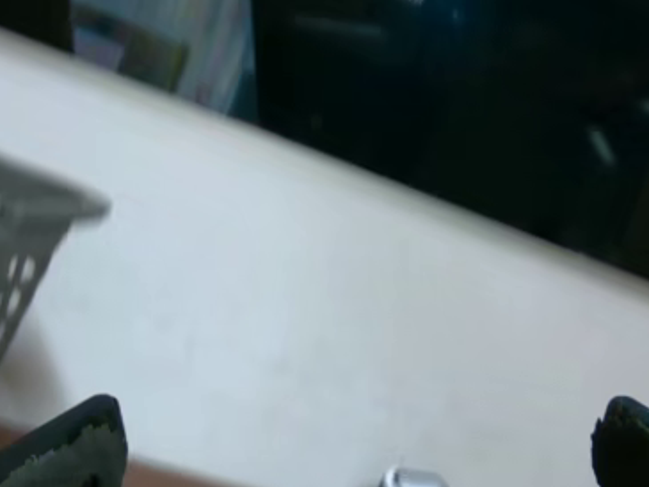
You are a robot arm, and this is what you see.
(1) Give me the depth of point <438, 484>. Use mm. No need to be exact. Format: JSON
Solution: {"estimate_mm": 629}
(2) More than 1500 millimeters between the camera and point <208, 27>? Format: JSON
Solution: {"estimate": false}
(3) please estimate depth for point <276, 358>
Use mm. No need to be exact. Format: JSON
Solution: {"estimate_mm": 646}
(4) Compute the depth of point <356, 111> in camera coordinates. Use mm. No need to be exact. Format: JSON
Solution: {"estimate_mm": 643}
